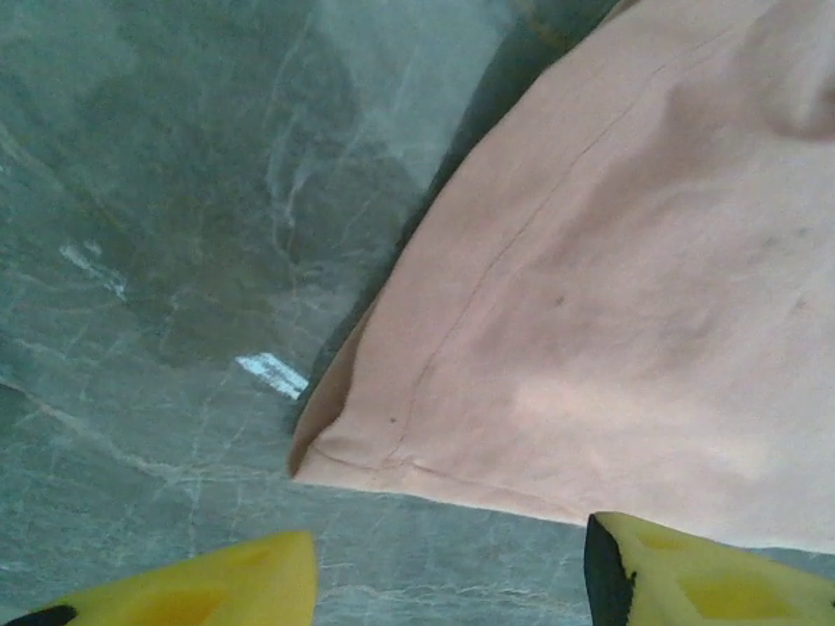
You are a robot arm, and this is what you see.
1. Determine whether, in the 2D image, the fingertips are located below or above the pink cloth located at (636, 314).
The fingertips appear below the pink cloth located at (636, 314) in the 2D image.
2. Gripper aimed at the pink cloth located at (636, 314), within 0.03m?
no
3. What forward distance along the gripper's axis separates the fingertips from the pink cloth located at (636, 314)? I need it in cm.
6.8cm along the approach axis.
